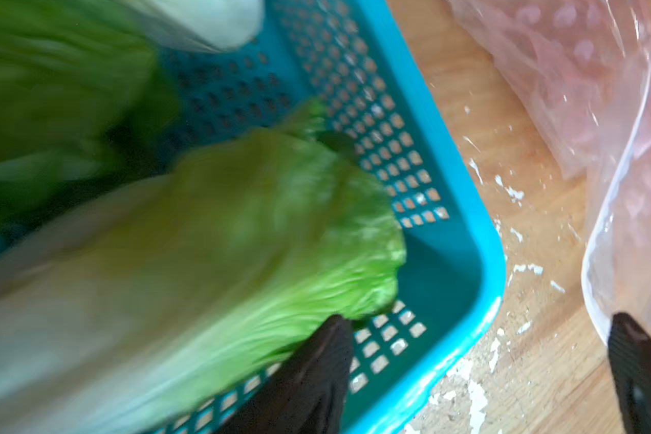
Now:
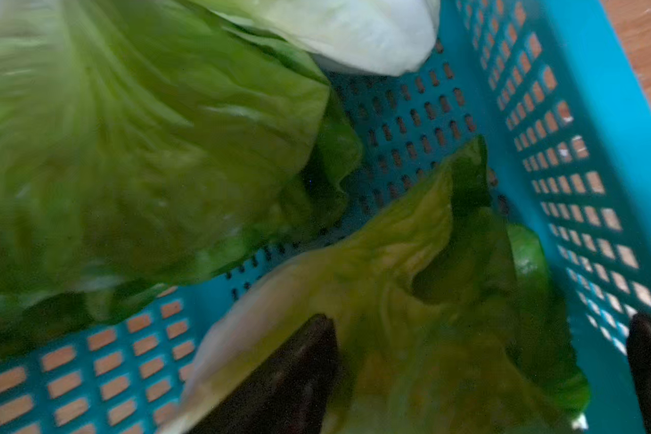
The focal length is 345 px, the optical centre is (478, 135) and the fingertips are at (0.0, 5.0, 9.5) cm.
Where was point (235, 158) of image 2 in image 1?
[55, 80]
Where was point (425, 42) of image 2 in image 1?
[250, 25]
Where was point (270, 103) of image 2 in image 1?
[91, 46]
